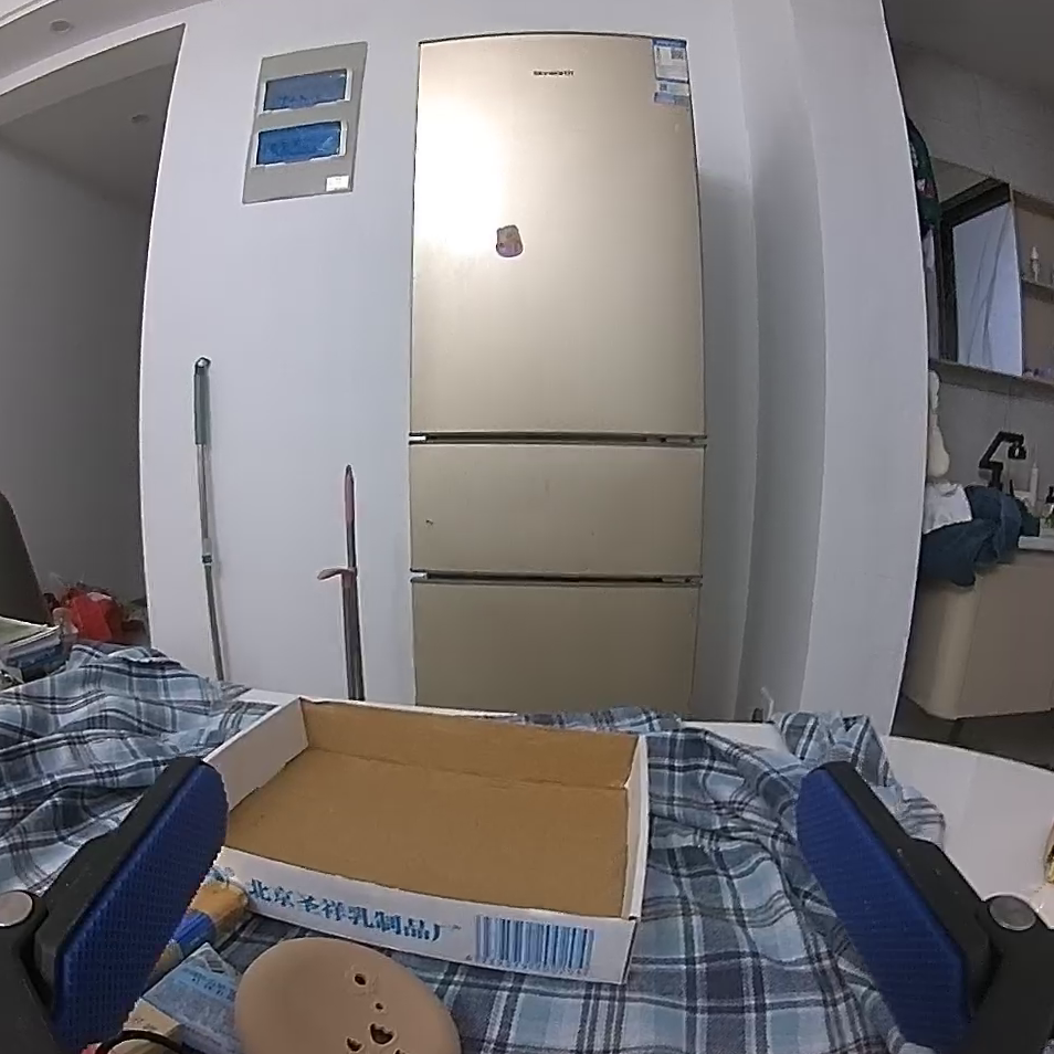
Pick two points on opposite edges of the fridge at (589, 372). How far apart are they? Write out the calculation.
Physical size ≈ 51.3 cm
Edge pixels: (412, 371), (702, 373)
Size in pixels = sqrt((702 - 412)^2 + (373 - 371)^2) = 290 px
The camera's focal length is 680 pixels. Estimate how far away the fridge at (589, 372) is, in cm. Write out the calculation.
Distance = focal length * physical size / size in pixels = 680 * 51.3 / 290 = 120.3 cm
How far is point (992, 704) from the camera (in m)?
1.249
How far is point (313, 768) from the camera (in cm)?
43.6
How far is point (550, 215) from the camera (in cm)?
109.4
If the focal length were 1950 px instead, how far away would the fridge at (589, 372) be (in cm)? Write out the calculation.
Distance = focal length * physical size / size in pixels = 1950 * 51.3 / 290 = 344.9 cm
